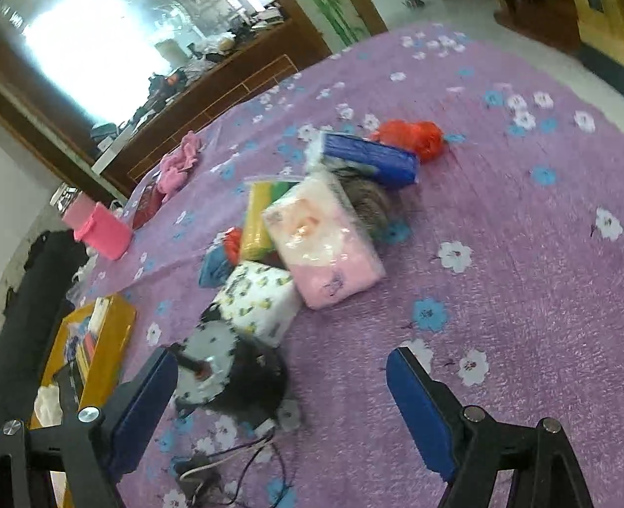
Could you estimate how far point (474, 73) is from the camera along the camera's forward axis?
0.936ft

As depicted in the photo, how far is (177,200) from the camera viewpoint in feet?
1.588

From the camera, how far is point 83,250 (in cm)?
126.0

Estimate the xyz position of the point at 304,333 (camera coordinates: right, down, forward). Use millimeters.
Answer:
(-5, 55, 208)

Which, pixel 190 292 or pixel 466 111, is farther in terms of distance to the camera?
pixel 190 292

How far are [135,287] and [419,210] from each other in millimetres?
374

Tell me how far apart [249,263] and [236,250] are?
0.026m

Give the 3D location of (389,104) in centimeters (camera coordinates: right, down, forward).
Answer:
(9.7, -18.0, 33.1)

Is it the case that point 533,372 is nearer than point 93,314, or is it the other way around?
point 533,372

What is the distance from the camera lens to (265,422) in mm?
161

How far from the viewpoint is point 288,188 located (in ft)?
0.925

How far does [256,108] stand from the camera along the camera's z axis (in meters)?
0.557

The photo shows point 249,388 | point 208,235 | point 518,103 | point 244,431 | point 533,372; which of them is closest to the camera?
point 533,372

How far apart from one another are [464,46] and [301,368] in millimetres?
483

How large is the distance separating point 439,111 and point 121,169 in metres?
1.500

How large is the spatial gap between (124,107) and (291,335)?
5.498 ft

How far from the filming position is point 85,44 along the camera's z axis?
39.64 inches

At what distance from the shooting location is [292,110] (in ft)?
1.520

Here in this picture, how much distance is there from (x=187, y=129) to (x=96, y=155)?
59.5 cm

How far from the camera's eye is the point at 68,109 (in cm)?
112.1

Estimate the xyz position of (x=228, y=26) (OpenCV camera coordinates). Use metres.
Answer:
(-0.310, -0.946, 0.965)

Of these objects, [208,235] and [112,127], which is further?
[112,127]

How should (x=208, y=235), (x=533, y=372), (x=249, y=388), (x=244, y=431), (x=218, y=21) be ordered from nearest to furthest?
(x=533, y=372)
(x=249, y=388)
(x=244, y=431)
(x=208, y=235)
(x=218, y=21)
